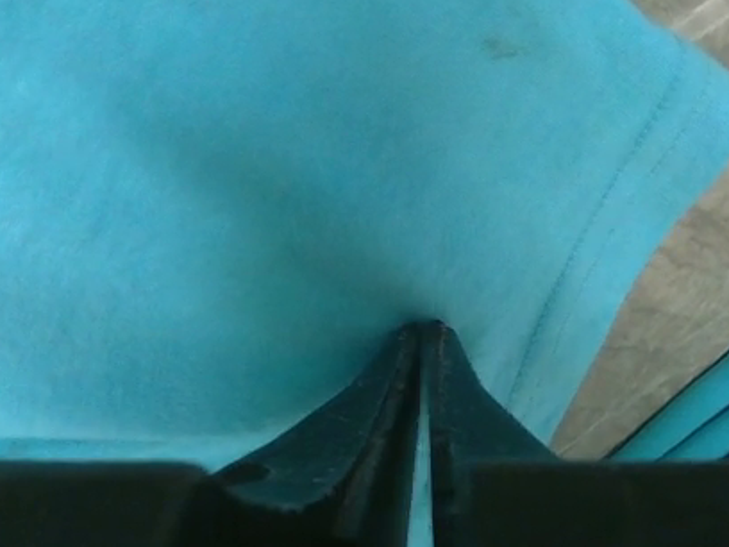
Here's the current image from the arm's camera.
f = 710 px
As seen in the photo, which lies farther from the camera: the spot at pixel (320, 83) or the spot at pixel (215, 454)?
The spot at pixel (215, 454)

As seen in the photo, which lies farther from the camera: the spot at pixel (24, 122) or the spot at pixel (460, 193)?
The spot at pixel (460, 193)

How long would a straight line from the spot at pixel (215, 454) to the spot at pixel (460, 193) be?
2.9 inches

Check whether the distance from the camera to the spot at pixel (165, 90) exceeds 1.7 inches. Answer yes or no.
Yes

